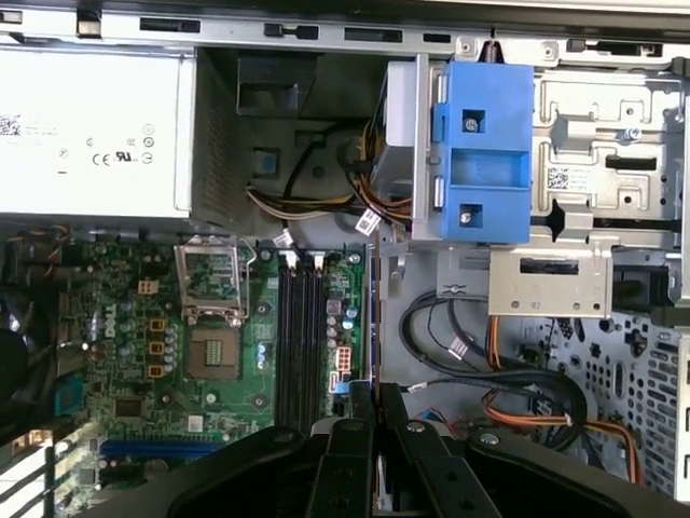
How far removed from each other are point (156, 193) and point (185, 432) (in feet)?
0.738

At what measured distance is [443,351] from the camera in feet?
1.184

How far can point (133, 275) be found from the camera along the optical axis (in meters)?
0.341

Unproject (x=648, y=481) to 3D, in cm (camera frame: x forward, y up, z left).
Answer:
(23.2, -12.0, -16.6)

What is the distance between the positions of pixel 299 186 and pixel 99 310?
0.190 m

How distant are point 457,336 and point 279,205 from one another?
0.175 meters

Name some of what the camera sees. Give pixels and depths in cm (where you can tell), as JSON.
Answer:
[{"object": "ram", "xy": [373, 312]}, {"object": "blue drive bracket", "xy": [480, 152], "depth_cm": 19.7}]

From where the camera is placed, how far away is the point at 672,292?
0.205 m

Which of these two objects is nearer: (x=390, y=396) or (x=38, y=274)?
(x=390, y=396)

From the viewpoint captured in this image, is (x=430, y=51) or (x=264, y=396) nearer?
(x=430, y=51)

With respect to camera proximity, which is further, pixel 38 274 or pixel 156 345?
pixel 156 345

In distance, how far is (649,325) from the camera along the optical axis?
235 millimetres

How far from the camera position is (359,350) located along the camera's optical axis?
0.346m

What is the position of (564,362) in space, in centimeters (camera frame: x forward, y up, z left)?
(31.8, -7.4, -16.4)

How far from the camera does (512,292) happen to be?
0.203 m

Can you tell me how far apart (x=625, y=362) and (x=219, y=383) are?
0.288 meters

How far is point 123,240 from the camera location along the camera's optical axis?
0.346m

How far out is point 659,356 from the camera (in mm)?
227
